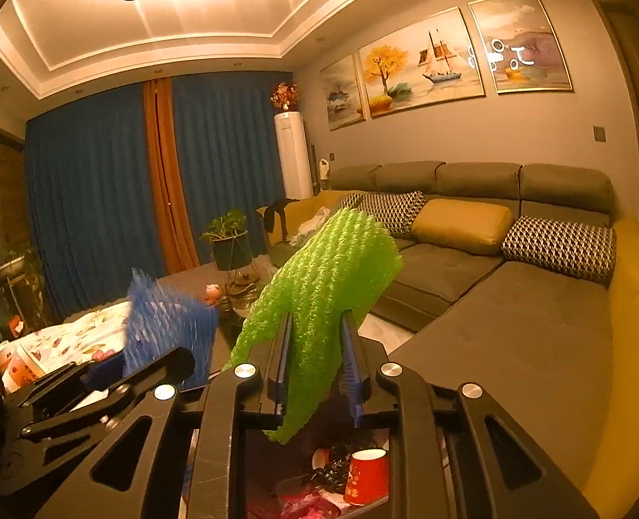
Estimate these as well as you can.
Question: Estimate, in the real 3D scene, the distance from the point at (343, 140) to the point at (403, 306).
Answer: 2.12 metres.

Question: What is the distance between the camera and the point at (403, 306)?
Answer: 1.29 metres.

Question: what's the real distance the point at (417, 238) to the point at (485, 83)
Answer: 1.28 metres.

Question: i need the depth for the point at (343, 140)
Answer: 2.73 metres.

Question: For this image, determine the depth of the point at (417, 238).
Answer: 1.69 metres.

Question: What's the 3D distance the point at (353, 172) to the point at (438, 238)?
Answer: 1.32 metres.

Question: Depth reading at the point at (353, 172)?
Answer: 2.54 metres.

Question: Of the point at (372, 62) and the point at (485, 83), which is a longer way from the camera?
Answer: The point at (372, 62).

